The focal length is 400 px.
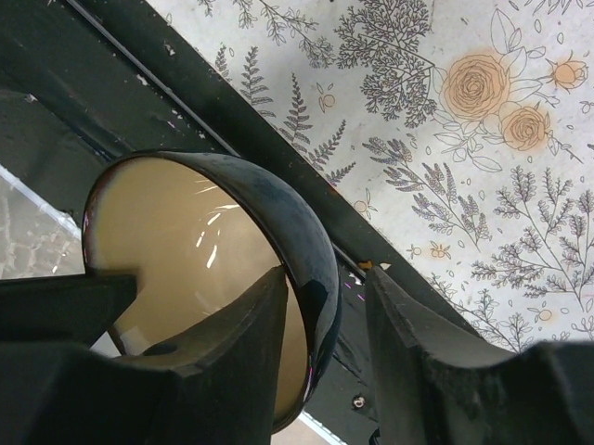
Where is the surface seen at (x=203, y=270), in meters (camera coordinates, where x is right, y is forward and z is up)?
(-0.046, 0.203, -0.024)

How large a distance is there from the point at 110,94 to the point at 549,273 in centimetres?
32.5

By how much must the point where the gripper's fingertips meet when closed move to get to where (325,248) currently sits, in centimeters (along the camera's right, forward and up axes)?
(0.1, 1.3, 0.9)

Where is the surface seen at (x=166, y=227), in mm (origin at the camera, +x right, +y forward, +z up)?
(-60, 190, -2)

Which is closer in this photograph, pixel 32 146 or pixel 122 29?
pixel 122 29

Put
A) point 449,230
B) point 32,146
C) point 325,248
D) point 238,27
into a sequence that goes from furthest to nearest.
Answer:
point 32,146 > point 449,230 > point 238,27 > point 325,248

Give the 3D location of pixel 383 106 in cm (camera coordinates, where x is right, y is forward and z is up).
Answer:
(5.5, 25.2, 7.4)

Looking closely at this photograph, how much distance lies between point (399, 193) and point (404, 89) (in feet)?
0.220

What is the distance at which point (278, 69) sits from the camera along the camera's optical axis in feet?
0.835

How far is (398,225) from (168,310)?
0.158 metres

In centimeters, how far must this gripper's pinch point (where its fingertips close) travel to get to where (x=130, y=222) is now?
9.4

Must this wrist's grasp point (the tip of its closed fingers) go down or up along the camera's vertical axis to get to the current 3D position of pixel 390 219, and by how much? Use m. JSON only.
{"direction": "up", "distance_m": 0.022}

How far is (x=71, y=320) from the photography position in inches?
7.13

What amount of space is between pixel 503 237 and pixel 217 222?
0.641 ft

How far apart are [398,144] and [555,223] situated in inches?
4.75

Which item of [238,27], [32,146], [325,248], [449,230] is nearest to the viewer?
[325,248]

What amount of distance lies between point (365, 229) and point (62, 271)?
0.775 feet

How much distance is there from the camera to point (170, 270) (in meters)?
0.202

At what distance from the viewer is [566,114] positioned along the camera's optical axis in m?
0.236

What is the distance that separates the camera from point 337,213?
0.923ft

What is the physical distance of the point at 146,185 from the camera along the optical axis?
0.561ft

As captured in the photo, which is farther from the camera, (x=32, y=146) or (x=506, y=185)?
(x=32, y=146)

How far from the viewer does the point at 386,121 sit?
10.03 inches

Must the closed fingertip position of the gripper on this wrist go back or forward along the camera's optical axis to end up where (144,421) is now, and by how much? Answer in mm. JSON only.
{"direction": "back", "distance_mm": 102}

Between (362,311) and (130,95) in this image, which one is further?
(362,311)

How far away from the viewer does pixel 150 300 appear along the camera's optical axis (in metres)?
0.204

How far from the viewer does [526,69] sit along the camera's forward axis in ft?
0.762
